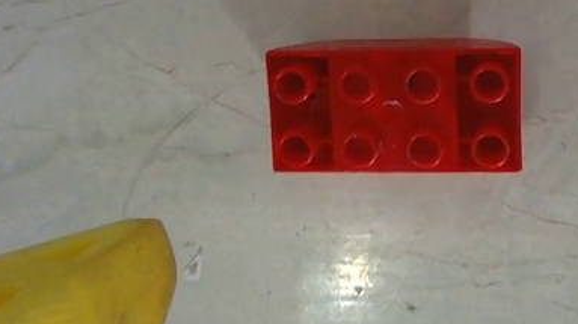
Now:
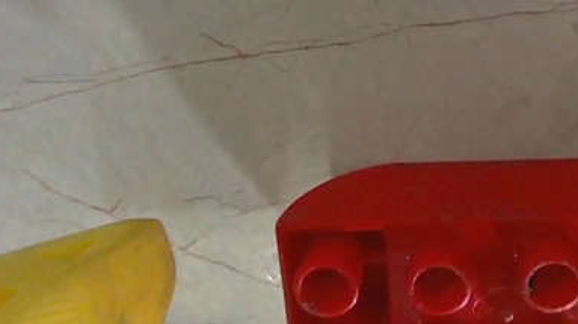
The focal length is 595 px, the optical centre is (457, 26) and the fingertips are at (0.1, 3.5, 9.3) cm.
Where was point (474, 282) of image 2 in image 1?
[378, 85]
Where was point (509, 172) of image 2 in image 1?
[412, 41]
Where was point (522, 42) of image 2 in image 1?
out of view
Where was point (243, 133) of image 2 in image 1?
[253, 19]
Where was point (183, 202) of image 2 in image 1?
[214, 66]
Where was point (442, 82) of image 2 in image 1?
out of view
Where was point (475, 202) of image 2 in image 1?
[384, 46]
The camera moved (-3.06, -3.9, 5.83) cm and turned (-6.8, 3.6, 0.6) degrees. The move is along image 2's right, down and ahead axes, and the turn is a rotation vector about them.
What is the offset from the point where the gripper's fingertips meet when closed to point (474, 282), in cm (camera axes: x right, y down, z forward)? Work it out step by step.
Same point in image 1: (378, 85)
Lens distortion: small
With the camera's turn undone = (378, 85) rotated by (6.8, -3.6, -0.6) degrees = (340, 15)
Shift in y = 15 - 282 = -267 px
Pixels from centre = 15 - 26 = -11 px
Depth = (focal length * move down - pixels from centre * move ahead) / shift = (595 * (-3.9) - (-11) * 5.83) / (-267) = (-2320.5 - (-64.13)) / (-267) = -2256.37 / (-267) = 8.5 cm
Right of the camera = (x - centre x) * depth / focal length = (474 - 457) * 8.5 / 595 = 0.2 cm
Down from the camera = (y - centre y) * depth / focal length = (282 - 26) * 8.5 / 595 = 3.7 cm
From the fingertips = (right, down, depth) - fingertips = (0.2, 3.7, 8.5) - (0.1, 3.5, 9.3) = (0.1, 0.2, -0.8) cm
Would closing now pinch that exact spot? yes
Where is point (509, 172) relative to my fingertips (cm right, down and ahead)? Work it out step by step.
Same point in image 1: (412, 41)
Lens distortion: small
With the camera's turn undone = (412, 41) rotated by (6.8, -3.6, -0.6) degrees = (374, -29)
Shift in y = -29 - 172 = -201 px
Pixels from centre = -29 - 26 = -55 px
Depth = (focal length * move down - pixels from centre * move ahead) / shift = (595 * (-3.9) - (-55) * 5.83) / (-201) = (-2320.5 - (-320.65)) / (-201) = -1999.85 / (-201) = 9.9 cm
Right of the camera = (x - centre x) * depth / focal length = (509 - 457) * 9.9 / 595 = 0.9 cm
Down from the camera = (y - centre y) * depth / focal length = (172 - 26) * 9.9 / 595 = 2.4 cm
From the fingertips = (right, down, depth) - fingertips = (0.9, 2.4, 9.9) - (0.1, 3.5, 9.3) = (0.8, -1.1, 0.6) cm
Would closing now pinch that exact spot? maybe
